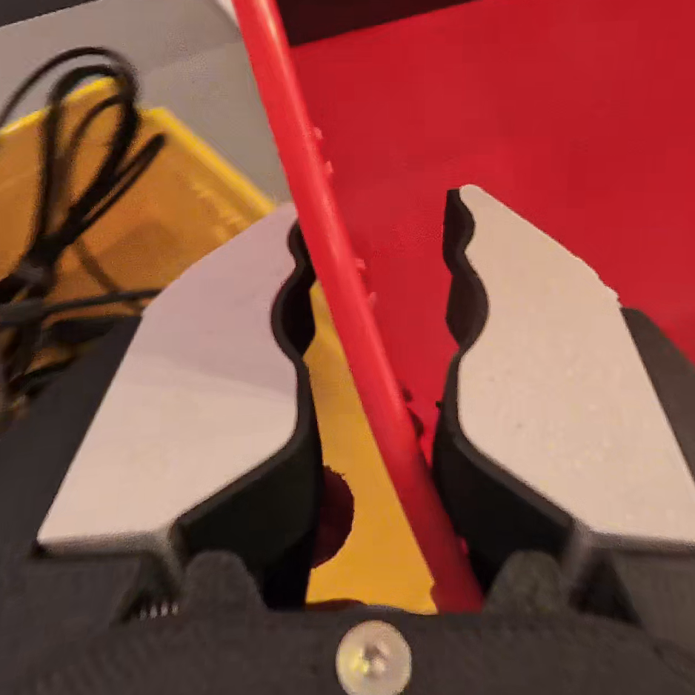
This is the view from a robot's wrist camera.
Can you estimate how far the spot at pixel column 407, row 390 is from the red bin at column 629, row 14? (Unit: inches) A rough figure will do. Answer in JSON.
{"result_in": 6}
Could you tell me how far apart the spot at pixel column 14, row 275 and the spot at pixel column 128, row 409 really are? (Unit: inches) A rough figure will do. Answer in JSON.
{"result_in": 11}
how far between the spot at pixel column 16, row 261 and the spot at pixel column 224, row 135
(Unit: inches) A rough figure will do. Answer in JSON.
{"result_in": 6}
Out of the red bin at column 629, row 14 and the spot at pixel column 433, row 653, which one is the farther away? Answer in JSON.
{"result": "red bin at column 629, row 14"}
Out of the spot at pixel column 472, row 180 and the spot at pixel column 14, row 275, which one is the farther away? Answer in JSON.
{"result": "spot at pixel column 14, row 275"}
